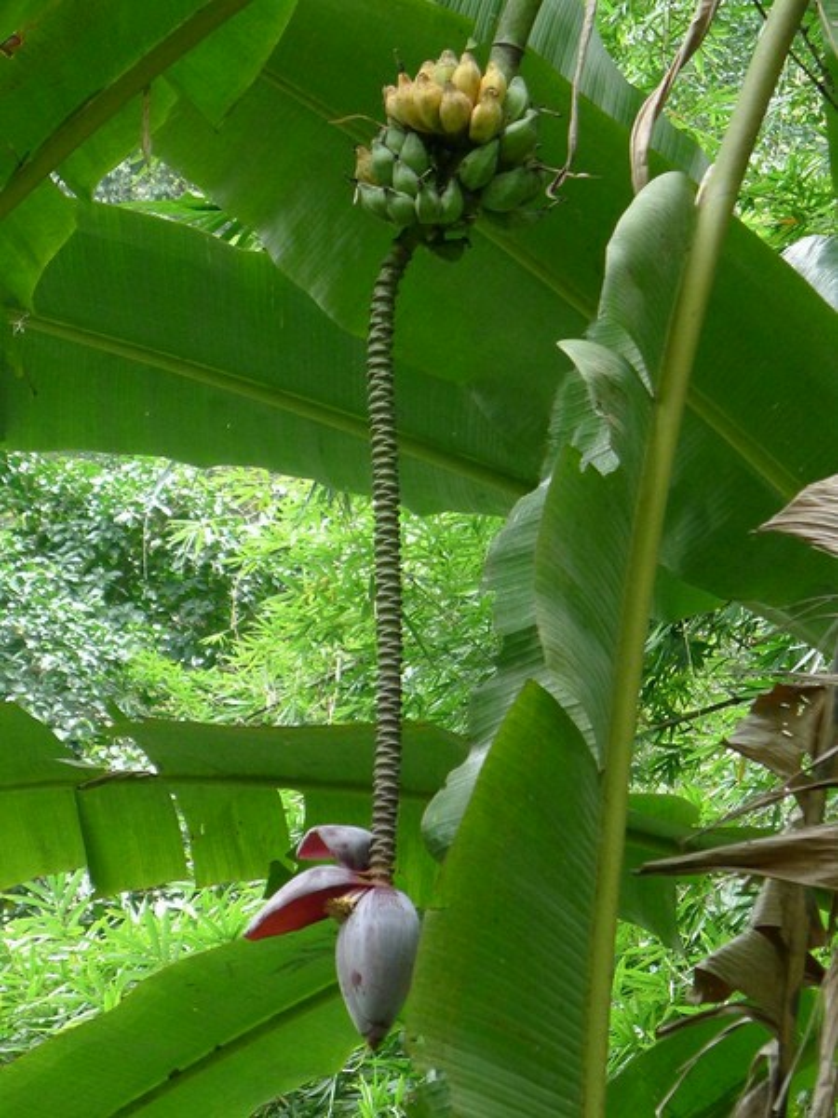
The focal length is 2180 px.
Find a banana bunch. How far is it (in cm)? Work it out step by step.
Location: (451, 149)
Edges: (365, 209), (527, 95)
Apparent size = √((527 - 365)² + (209 - 95)²) = 198 px
Real size ≈ 29.8 cm
Depth = focal length × real size / apparent size = 2180 × 29.8 / 198 = 328.1 cm
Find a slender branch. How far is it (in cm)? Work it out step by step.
Location: (384, 561)
Edges: (384, 880), (395, 243)
Apparent size = √((395 - 384)² + (880 - 243)²) = 637 px
Real size ≈ 83.2 cm
Depth = focal length × real size / apparent size = 2180 × 83.2 / 637 = 284.7 cm
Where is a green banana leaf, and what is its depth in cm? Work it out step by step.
Location: (513, 927)
Edges: (490, 1117), (542, 692)
Apparent size = √((542 - 490)² + (1117 - 692)²) = 428 px
Real size ≈ 56.8 cm
Depth = focal length × real size / apparent size = 2180 × 56.8 / 428 = 289.3 cm
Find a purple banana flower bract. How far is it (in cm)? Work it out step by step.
Location: (360, 925)
Edges: (306, 833), (395, 1018)
Apparent size = √((395 - 306)² + (1018 - 833)²) = 205 px
Real size ≈ 25.7 cm
Depth = focal length × real size / apparent size = 2180 × 25.7 / 205 = 273.3 cm
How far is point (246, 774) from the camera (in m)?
4.866
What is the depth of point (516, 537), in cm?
310.6
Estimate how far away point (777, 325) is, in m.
4.586
